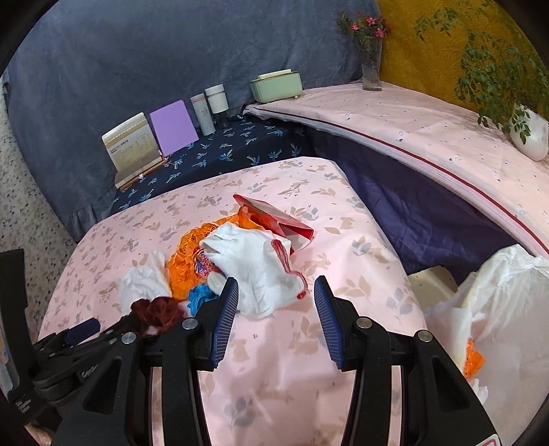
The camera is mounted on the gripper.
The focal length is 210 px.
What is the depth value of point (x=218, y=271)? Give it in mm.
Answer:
195
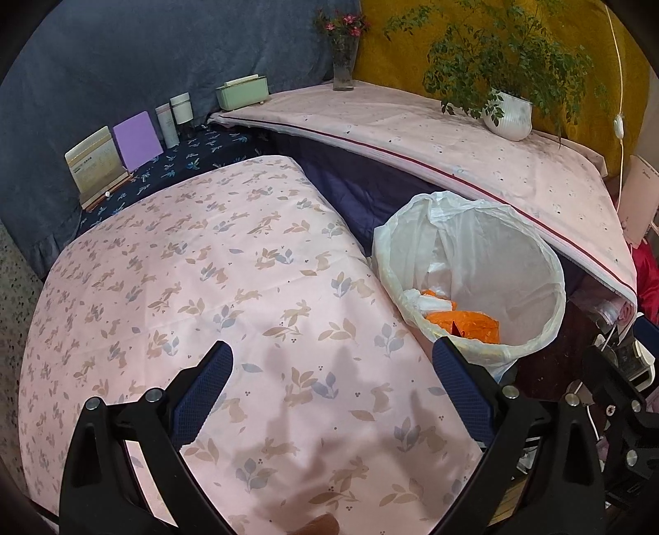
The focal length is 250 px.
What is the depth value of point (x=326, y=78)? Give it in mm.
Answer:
1067
